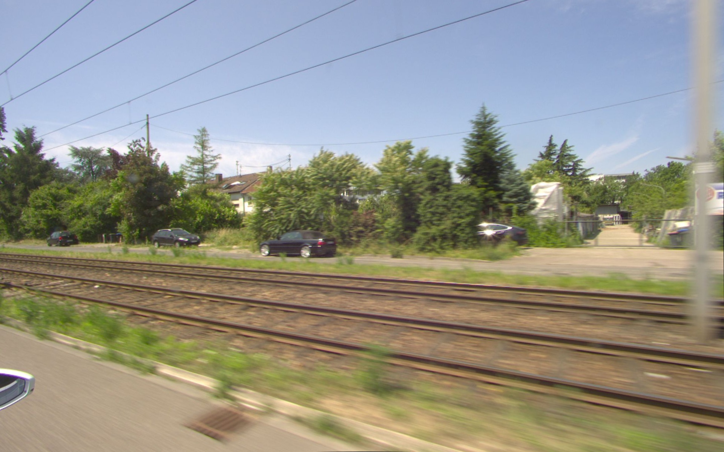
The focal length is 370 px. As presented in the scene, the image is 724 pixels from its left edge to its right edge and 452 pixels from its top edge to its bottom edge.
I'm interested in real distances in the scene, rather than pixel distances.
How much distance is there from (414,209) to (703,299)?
14.4 m

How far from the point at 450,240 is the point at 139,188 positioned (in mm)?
27478

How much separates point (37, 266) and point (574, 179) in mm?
85841

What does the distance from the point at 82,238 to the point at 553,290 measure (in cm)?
4473

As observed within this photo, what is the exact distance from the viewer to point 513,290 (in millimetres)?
8260

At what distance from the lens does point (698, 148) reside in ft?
15.7

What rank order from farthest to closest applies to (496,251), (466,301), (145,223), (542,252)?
(145,223)
(542,252)
(496,251)
(466,301)

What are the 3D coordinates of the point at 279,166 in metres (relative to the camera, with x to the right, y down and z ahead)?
(-5.17, -4.01, 23.22)

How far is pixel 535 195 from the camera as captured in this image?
2694 cm

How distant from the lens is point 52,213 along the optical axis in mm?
41837

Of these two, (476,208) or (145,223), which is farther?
(145,223)

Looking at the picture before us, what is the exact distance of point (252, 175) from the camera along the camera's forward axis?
6465cm

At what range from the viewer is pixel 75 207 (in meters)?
40.5

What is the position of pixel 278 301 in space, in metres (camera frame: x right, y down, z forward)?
(-1.67, 1.32, 7.40)

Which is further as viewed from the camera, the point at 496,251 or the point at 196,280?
the point at 496,251

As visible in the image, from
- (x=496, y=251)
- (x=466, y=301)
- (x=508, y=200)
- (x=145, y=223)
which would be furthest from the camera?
(x=145, y=223)

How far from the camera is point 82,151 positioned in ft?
238

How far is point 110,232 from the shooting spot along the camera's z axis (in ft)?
128

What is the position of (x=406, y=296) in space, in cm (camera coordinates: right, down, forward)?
(94, 130, 793)

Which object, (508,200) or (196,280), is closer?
(196,280)

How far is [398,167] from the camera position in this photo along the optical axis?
18.4 m

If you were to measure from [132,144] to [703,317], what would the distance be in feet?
171

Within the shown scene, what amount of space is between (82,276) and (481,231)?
635 inches
